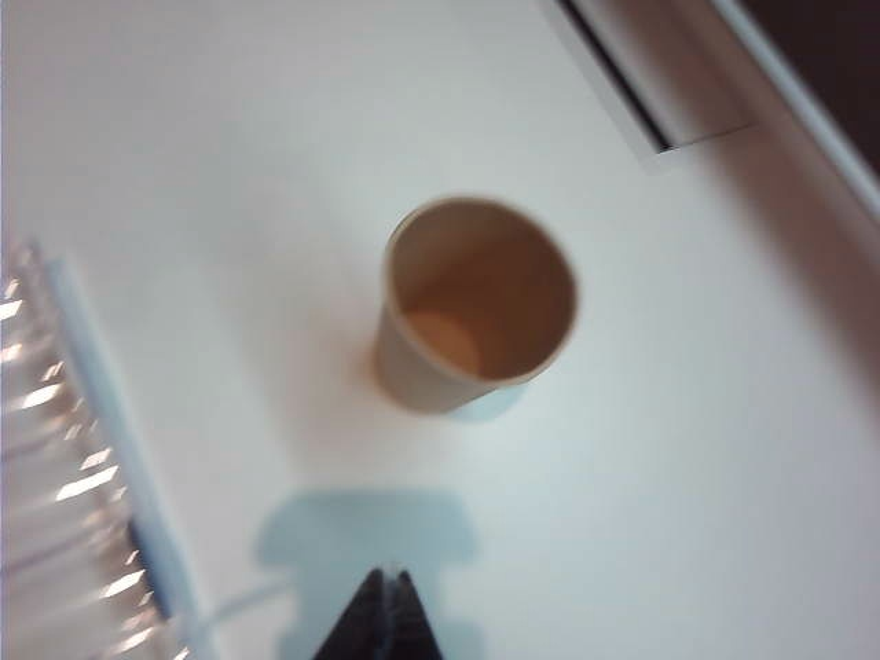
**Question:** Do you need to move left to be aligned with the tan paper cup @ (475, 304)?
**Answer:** Nope.

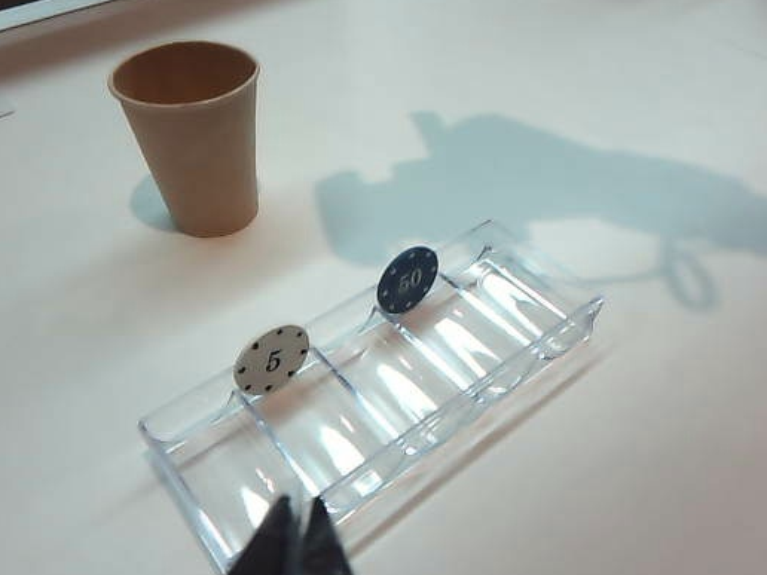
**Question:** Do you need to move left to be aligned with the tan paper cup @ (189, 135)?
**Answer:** Yep.

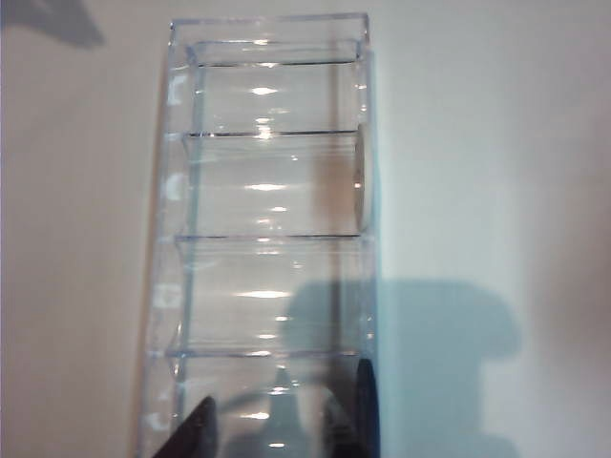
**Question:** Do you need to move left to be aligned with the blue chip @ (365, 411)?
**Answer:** Nope.

